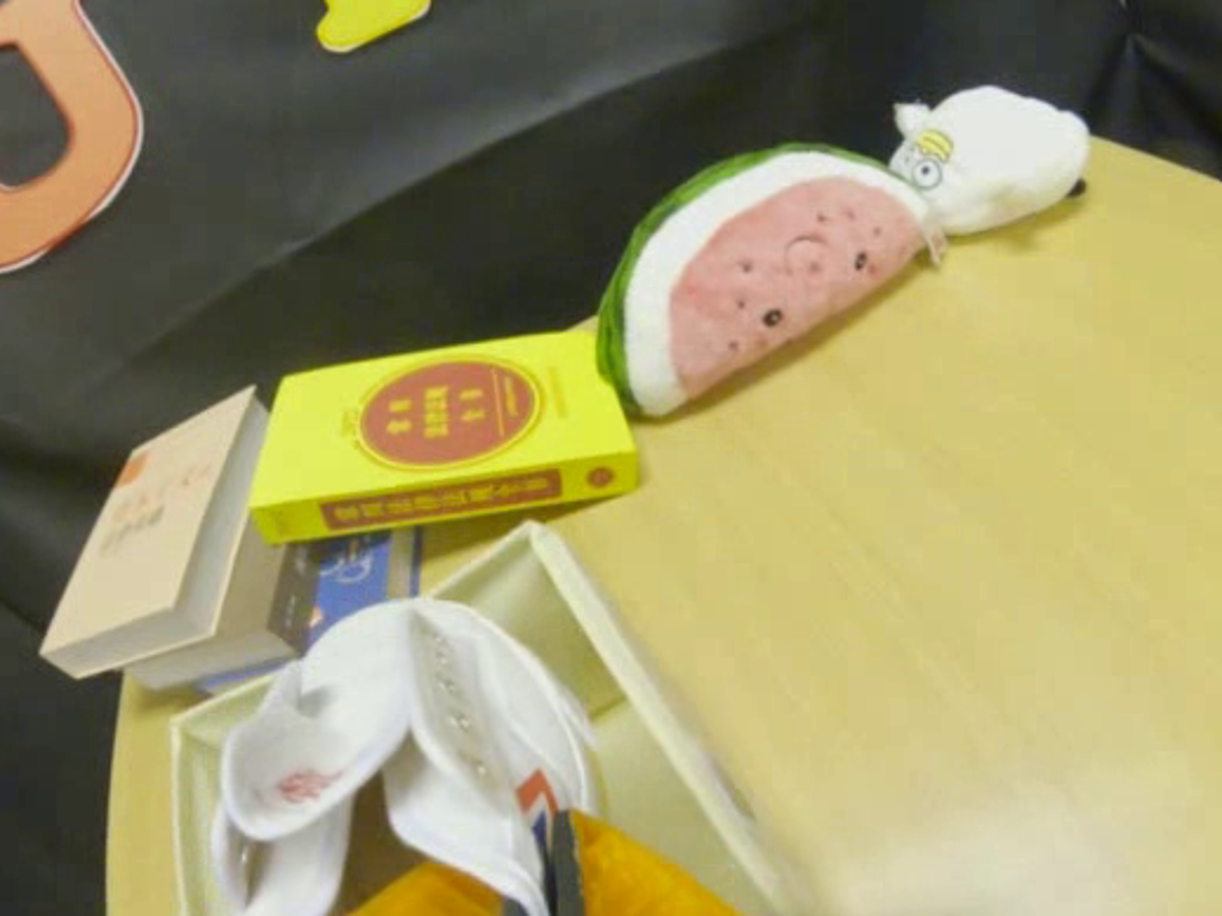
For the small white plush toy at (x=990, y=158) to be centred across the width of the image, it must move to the left.
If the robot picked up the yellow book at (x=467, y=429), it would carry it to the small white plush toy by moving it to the right in the frame.
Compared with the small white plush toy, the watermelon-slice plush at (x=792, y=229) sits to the left in the photo.
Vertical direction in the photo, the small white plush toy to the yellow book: down.
